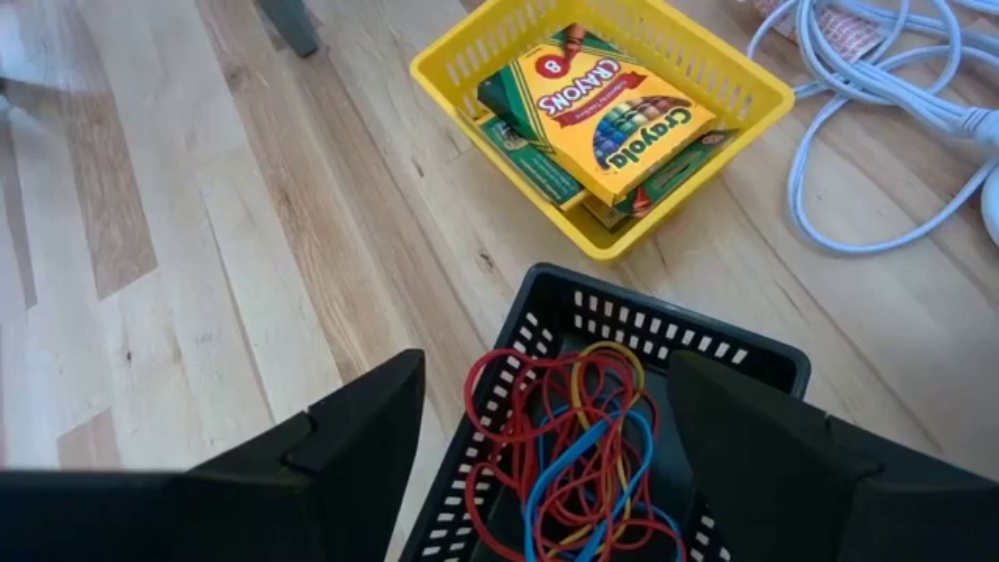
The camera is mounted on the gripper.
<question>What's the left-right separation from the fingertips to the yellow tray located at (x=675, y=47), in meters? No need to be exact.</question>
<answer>right: 0.08 m</answer>
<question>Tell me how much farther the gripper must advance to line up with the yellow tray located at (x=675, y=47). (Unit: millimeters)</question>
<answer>approx. 183 mm</answer>
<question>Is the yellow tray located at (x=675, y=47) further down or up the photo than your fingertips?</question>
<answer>up</answer>
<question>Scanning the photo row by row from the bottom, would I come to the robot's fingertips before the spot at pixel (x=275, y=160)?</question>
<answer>yes</answer>
